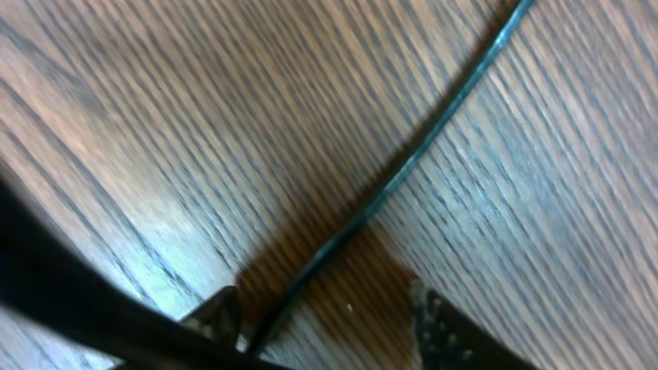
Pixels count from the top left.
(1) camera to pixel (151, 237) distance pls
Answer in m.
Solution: about 0.094m
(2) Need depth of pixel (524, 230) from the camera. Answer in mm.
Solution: about 93mm
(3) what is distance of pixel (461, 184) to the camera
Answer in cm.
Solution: about 9.2cm
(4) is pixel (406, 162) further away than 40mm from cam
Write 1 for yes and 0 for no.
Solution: 1
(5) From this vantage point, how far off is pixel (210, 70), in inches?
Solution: about 3.5in
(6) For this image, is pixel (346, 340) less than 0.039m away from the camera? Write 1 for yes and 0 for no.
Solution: 0
